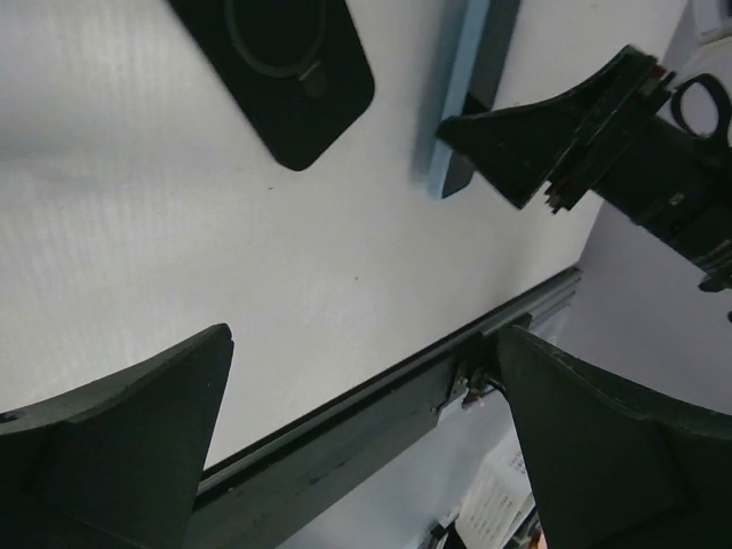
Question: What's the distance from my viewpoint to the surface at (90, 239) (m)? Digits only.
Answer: 0.194

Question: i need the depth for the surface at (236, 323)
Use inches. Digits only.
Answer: 10.9

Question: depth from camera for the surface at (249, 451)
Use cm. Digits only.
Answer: 34.7

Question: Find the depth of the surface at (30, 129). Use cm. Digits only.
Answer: 16.2

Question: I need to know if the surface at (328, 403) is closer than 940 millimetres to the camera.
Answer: yes

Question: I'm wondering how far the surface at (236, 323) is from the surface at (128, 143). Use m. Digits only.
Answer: 0.124

